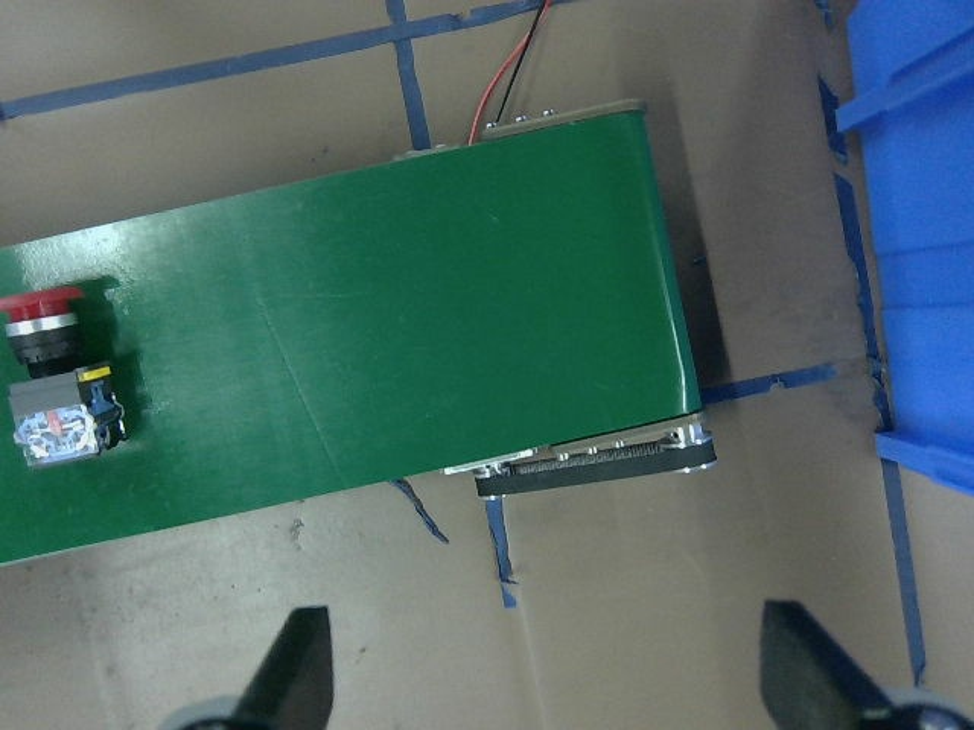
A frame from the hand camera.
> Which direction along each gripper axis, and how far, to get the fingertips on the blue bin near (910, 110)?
right 201 mm / up 164 mm / forward 217 mm
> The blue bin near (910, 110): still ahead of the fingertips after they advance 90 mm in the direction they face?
yes
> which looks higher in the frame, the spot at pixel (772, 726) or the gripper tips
the gripper tips
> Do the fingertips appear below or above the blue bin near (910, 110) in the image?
below
